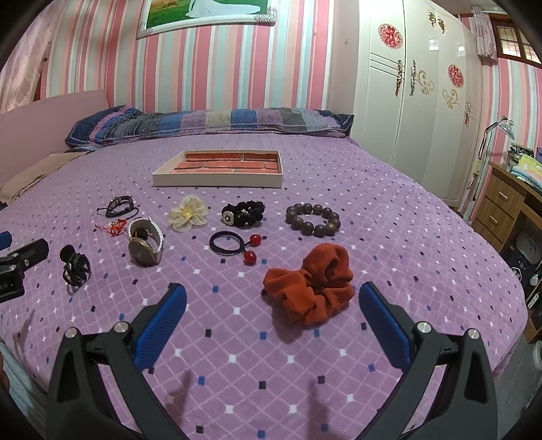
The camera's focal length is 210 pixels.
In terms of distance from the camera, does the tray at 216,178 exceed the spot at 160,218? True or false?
true
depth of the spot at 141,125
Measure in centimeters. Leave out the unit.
113
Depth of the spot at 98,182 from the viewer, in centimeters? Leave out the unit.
50
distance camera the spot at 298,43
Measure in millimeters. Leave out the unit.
1361
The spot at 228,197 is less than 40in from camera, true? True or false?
true
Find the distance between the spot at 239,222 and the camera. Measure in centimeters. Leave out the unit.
32
